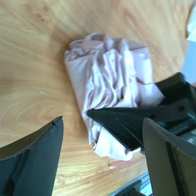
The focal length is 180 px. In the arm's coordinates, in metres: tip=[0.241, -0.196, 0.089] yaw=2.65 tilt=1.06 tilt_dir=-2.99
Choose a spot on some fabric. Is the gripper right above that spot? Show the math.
Fabric: pixel (107, 77)
Spot straight below the gripper: (40, 100)
Offset right in the picture ~ 0.052 m
Offset up in the picture ~ 0.023 m
Picture right, in the arm's axes = (cos(yaw), sin(yaw)) = (cos(2.65), sin(2.65)) = (-0.882, 0.472)
Picture up, in the arm's axes = (-sin(yaw), cos(yaw)) = (-0.472, -0.882)
Move = offset right * picture right + offset up * picture up = 0.052 * (-0.882, 0.472) + 0.023 * (-0.472, -0.882) = (-0.057, 0.004) m
New position = tip + move = (0.241, -0.196) + (-0.057, 0.004) = (0.184, -0.192) m
Distance to move = sqrt((-0.057)**2 + 0.004**2) = 0.057 m
Lined up (within 0.02 m)? 0.057 >= 0.02, so no
